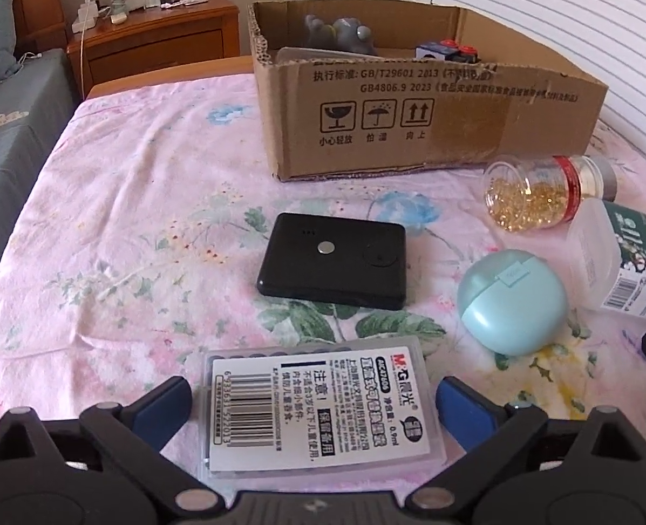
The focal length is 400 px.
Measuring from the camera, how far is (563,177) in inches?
7.62

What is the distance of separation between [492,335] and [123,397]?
0.15 metres

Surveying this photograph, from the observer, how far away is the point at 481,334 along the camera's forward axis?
157 mm

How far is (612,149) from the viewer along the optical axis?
30.3cm

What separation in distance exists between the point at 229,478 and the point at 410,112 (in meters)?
0.21

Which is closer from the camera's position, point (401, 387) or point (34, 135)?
point (401, 387)

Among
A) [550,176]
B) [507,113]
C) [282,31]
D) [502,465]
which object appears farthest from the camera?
[282,31]

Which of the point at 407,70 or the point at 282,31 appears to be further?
the point at 282,31

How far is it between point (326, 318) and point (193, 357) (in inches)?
2.37

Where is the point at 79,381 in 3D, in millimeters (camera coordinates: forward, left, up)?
(147, 107, -51)

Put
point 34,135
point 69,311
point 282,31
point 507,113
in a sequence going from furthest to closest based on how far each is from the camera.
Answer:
point 34,135
point 282,31
point 507,113
point 69,311

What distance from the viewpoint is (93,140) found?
0.935 ft

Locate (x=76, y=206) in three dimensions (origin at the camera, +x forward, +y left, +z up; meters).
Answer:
(0.229, 0.162, 0.039)

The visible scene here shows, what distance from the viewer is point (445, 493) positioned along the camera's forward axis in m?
0.06

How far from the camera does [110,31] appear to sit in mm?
816

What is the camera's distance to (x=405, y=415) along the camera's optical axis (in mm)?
135

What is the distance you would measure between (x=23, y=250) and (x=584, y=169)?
346 millimetres

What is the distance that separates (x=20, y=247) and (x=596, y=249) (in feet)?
1.09

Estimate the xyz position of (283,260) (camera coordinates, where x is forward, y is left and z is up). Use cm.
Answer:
(18.7, 1.9, 0.1)

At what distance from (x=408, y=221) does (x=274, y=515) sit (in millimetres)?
182

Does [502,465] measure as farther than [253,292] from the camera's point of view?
No

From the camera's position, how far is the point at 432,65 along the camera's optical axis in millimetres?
199

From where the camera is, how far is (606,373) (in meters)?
0.15
